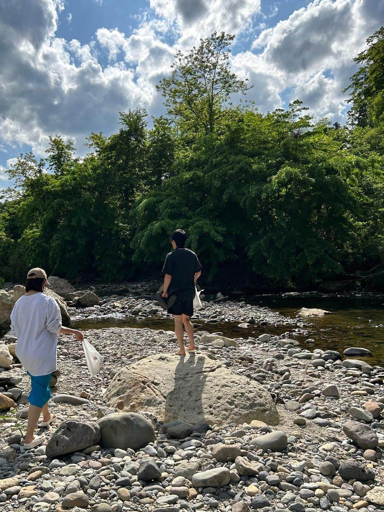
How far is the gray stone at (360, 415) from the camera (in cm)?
478.1
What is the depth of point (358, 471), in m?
3.37
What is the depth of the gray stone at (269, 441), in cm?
385.2
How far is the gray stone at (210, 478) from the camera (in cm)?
319.3
